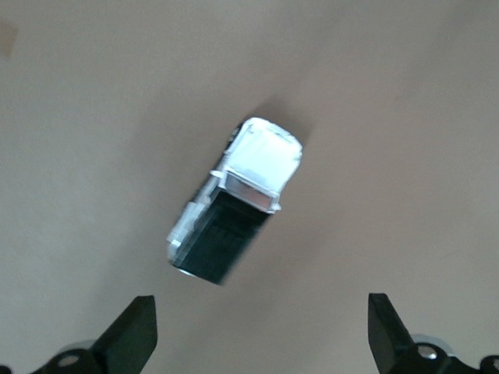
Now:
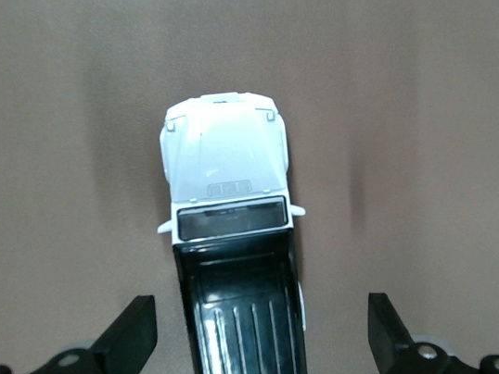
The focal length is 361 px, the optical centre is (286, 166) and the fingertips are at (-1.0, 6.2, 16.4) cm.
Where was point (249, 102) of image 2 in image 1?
[291, 144]
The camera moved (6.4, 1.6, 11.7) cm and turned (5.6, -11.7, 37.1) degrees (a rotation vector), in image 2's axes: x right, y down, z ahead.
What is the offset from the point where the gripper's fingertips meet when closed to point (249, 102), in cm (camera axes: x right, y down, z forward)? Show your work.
Match in image 1: (291, 144)
Lens distortion: small
With the camera's turn undone = (291, 144) rotated by (-5.6, 11.7, -37.1) degrees = (357, 155)
Parallax in x = 357 − 249 = 108 px
Pixels from centre = 357 − 286 = 71 px
Depth = (focal length × move right − pixels from centre × move ahead) / parallax = (361 × 6.4 − 71 × 11.7) / 108 = (2310.4 − 830.7) / 108 = 1479.7 / 108 = 13.7 cm
Right of the camera = (x − centre x) × depth / focal length = (249 − 286) × 13.7 / 361 = -1.4 cm
Down from the camera = (y − centre y) × depth / focal length = (102 − 166) × 13.7 / 361 = -2.4 cm
Offset = (right, down, depth) − fingertips = (-1.4, -2.4, 13.7) − (-1.0, 6.2, 16.4) = (-0.4, -8.6, -2.7) cm
Between the fingers? no
